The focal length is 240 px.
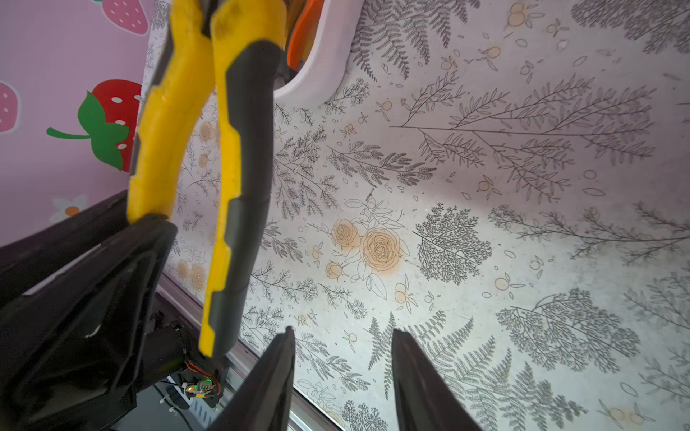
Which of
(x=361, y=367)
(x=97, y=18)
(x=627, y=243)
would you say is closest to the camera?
(x=627, y=243)

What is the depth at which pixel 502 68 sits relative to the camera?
0.187m

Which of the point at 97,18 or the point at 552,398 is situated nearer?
the point at 552,398

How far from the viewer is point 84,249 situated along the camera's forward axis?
3.82 inches

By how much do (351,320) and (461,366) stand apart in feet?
0.339

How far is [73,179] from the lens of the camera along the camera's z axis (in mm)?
446

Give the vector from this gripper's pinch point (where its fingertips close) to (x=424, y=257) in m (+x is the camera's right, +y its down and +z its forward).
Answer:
(0.075, -0.012, 0.121)

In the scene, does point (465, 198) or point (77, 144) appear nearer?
point (465, 198)

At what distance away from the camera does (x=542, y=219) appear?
17.6 centimetres

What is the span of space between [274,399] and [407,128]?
21.0 cm

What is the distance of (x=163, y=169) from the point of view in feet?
0.342

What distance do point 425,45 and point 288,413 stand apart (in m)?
0.259

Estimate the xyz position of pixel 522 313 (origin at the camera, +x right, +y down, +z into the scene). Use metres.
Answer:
(0.137, 0.072, 0.182)

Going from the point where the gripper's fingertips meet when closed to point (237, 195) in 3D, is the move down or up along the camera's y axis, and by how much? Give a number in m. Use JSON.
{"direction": "up", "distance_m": 0.056}

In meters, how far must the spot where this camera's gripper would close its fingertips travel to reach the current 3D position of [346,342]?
0.178

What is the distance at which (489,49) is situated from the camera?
7.51 inches

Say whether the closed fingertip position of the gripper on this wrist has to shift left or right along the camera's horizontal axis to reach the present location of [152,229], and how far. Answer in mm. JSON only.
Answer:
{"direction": "left", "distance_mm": 82}

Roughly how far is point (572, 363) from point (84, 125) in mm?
720

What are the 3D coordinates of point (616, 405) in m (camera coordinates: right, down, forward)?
(0.180, 0.118, 0.158)

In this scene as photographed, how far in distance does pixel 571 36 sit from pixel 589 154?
77mm

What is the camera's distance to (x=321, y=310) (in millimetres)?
271

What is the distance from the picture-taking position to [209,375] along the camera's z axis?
0.345 metres

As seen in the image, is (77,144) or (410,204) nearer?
(410,204)

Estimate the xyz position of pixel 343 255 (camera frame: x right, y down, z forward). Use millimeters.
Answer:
(4, 43, 256)

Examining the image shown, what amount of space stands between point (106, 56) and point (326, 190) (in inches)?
19.51

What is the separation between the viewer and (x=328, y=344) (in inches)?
10.50

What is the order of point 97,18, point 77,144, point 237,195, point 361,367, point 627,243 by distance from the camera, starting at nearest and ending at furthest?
1. point 237,195
2. point 627,243
3. point 361,367
4. point 97,18
5. point 77,144
